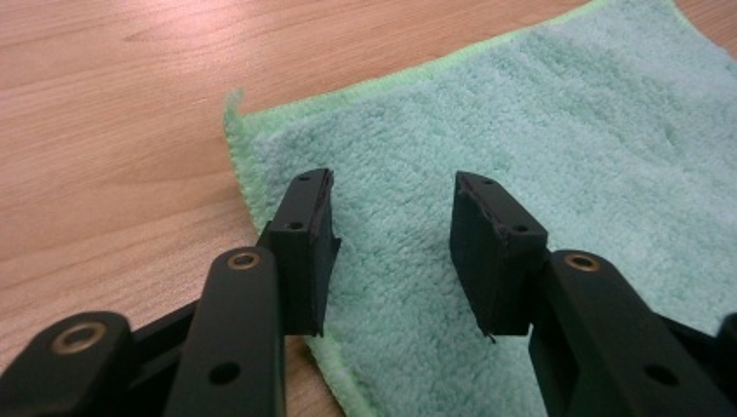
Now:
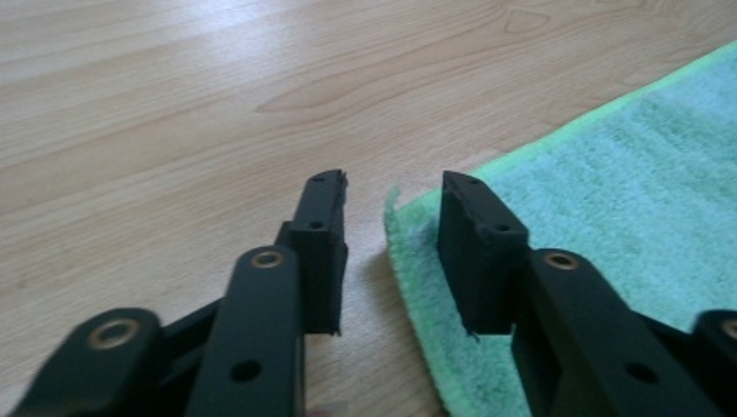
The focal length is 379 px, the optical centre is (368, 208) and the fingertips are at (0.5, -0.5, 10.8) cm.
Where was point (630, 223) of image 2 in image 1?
[503, 141]
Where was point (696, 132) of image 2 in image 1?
[576, 61]
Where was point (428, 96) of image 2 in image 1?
[314, 29]
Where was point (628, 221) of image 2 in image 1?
[501, 140]
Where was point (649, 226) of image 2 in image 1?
[522, 145]
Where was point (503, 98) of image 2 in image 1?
[393, 32]
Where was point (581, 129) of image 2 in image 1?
[466, 57]
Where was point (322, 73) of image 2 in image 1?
[203, 7]
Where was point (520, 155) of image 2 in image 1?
[400, 78]
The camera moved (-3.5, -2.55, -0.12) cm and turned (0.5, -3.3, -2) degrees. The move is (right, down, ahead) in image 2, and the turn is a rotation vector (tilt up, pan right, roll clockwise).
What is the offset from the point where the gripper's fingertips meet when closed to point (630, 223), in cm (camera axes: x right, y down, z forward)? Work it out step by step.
Match in image 1: (503, 141)
Lens distortion: small
Corrected for the turn = (503, 141) rotated by (-0.5, 3.3, 2) degrees = (530, 148)
Disparity in x = 530 - 630 = -100 px
Pixels from centre = 530 - 368 = 162 px
Depth = (focal length * move right - pixels from centre * move ahead) / disparity = (379 * (-3.5) - 162 * (-0.12)) / (-100) = (-1326.5 - (-19.44)) / (-100) = -1307.06 / (-100) = 13.1 cm
Right of the camera = (x - centre x) * depth / focal length = (630 - 368) * 13.1 / 379 = 9.1 cm
Down from the camera = (y - centre y) * depth / focal length = (223 - 208) * 13.1 / 379 = 0.5 cm
Offset = (right, down, depth) - fingertips = (9.1, 0.5, 13.1) - (0.5, -0.5, 10.8) = (8.6, 1.0, 2.3) cm
Would the fingertips close on that exact spot? no
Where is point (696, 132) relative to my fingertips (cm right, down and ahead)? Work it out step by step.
Match in image 1: (576, 61)
Lens distortion: small
Corrected for the turn = (576, 61) rotated by (-0.5, 3.3, 2) degrees = (610, 68)
Disparity in x = 610 - 696 = -86 px
Pixels from centre = 610 - 368 = 242 px
Depth = (focal length * move right - pixels from centre * move ahead) / disparity = (379 * (-3.5) - 242 * (-0.12)) / (-86) = (-1326.5 - (-29.04)) / (-86) = -1297.46 / (-86) = 15.1 cm
Right of the camera: about 13.2 cm
Down from the camera: about -3.1 cm
Offset = (right, down, depth) - fingertips = (13.2, -3.1, 15.1) - (0.5, -0.5, 10.8) = (12.7, -2.6, 4.3) cm
Would the fingertips close on that exact spot? no
